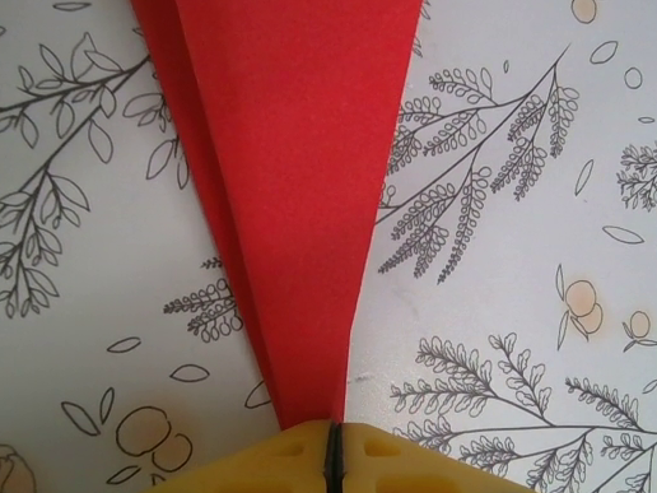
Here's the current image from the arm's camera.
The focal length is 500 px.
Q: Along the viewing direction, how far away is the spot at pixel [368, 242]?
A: That's 9.7 cm.
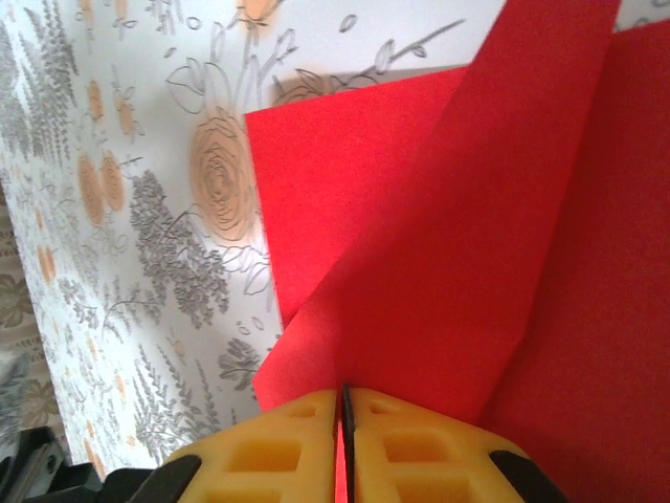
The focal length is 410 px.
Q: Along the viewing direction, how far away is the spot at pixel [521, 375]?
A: That's 6.9 cm.
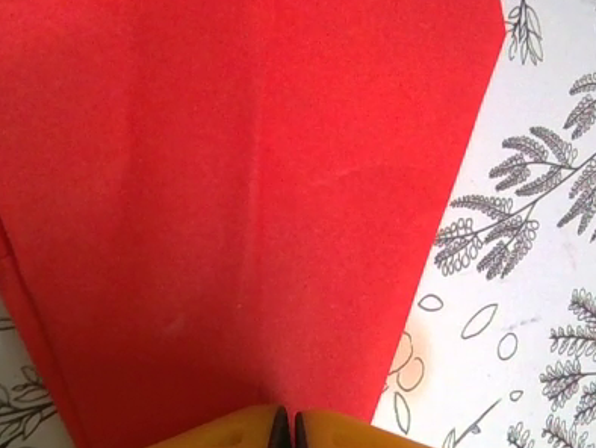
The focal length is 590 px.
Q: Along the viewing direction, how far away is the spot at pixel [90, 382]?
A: That's 7.8 cm.
